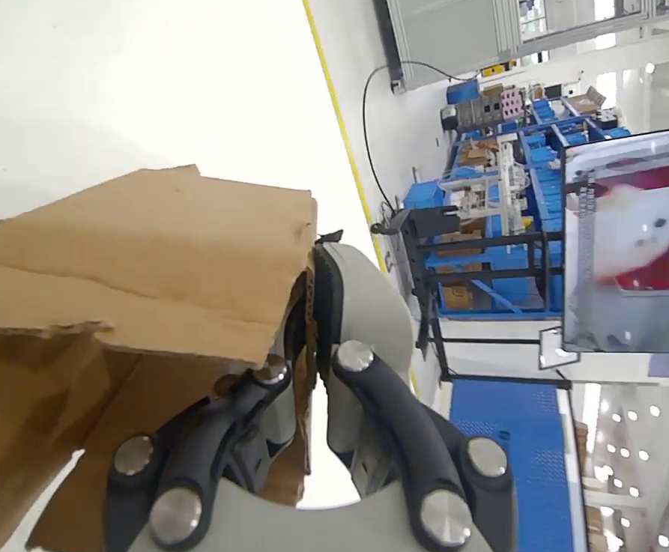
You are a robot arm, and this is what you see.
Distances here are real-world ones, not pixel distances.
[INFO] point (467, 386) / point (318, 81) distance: 3.10 m
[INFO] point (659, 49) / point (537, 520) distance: 5.92 m
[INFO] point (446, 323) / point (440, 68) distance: 2.17 m
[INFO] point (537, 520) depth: 2.55 m
